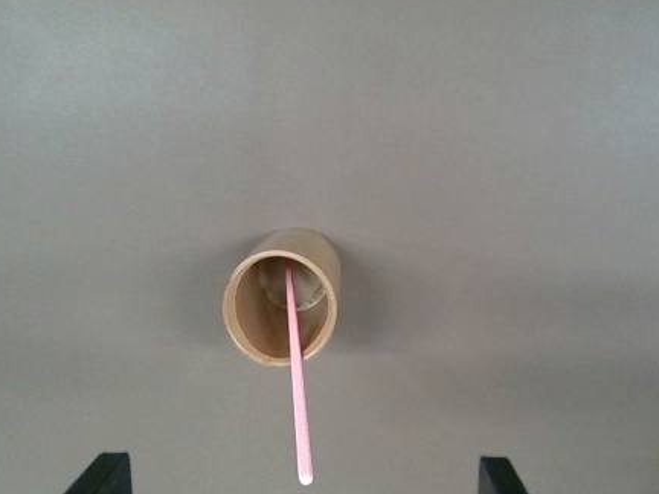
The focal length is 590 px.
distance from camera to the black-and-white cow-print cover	black-and-white cow-print cover not visible
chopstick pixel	column 298, row 397
